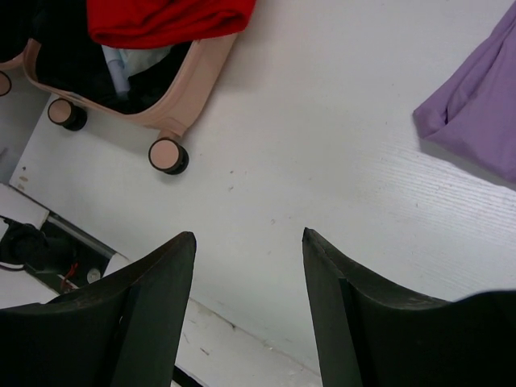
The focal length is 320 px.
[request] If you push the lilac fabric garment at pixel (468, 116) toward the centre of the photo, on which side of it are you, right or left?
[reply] right
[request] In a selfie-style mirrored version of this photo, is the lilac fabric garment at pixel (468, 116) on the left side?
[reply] yes
